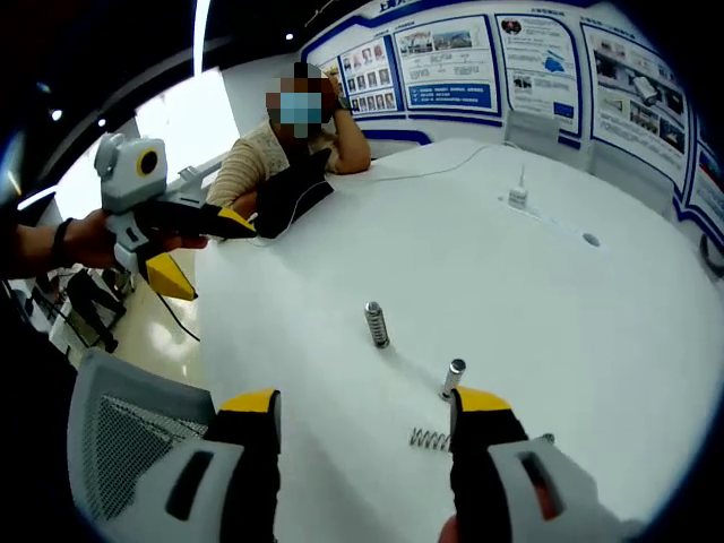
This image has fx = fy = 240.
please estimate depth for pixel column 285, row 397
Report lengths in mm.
208 mm

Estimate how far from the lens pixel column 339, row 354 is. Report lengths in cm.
23.7 cm

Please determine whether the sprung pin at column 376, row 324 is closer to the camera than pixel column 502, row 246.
yep

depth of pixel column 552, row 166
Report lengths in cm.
57.5 cm

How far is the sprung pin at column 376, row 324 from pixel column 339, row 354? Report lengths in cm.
6.0 cm

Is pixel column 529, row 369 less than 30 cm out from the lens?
yep

